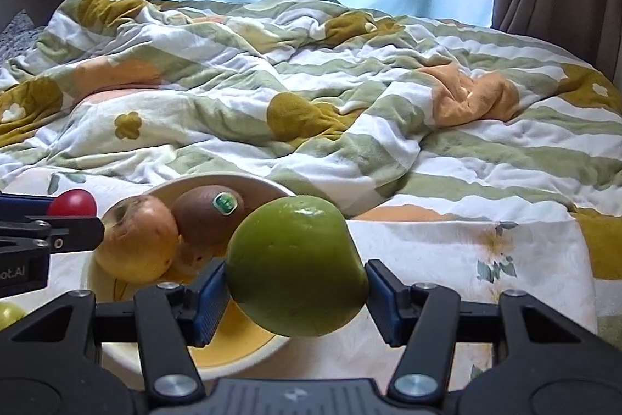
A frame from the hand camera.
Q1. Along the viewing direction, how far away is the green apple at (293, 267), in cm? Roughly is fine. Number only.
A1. 11

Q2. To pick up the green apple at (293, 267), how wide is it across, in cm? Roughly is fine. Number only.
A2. 4

